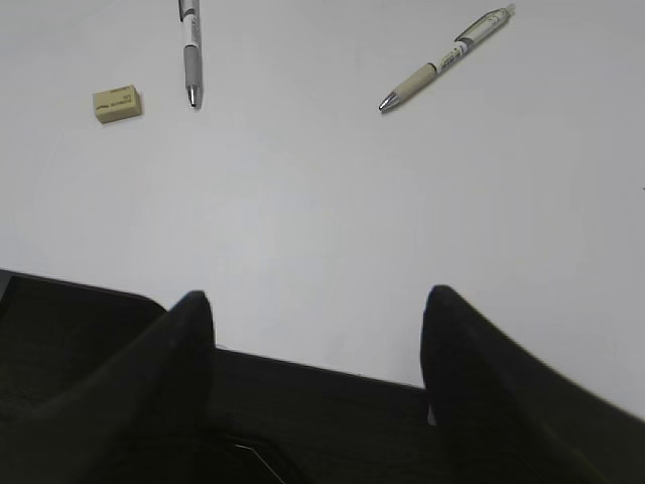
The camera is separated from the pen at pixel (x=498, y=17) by 39.7 centimeters.
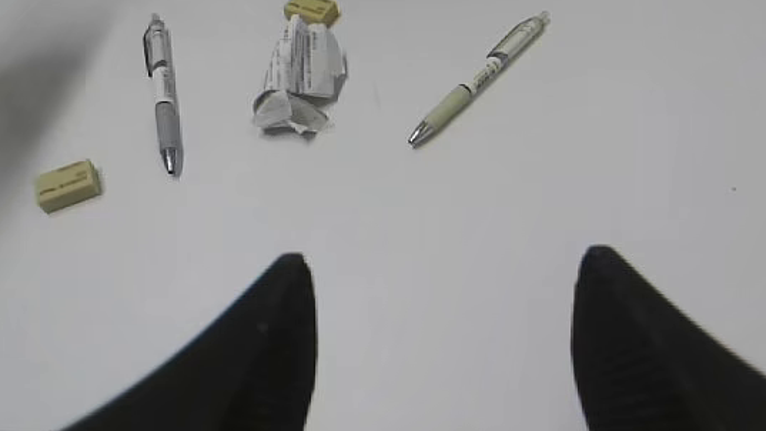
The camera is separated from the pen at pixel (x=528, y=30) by 48.0 centimeters.
